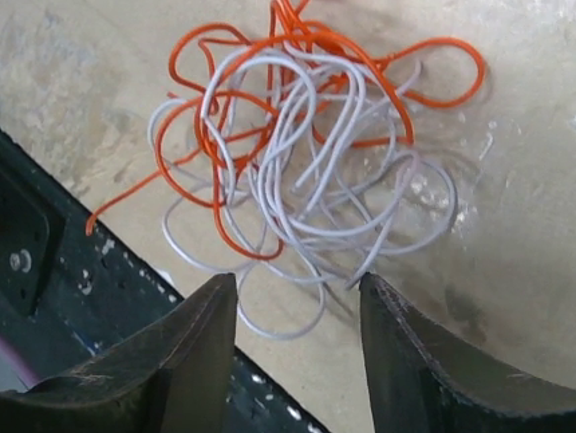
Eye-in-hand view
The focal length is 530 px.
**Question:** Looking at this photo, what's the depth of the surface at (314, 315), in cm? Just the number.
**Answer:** 20.4

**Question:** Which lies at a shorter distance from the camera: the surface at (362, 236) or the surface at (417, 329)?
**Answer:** surface at (417, 329)

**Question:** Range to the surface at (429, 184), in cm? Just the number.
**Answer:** 17.3

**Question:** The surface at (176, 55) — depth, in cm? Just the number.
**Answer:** 22.4

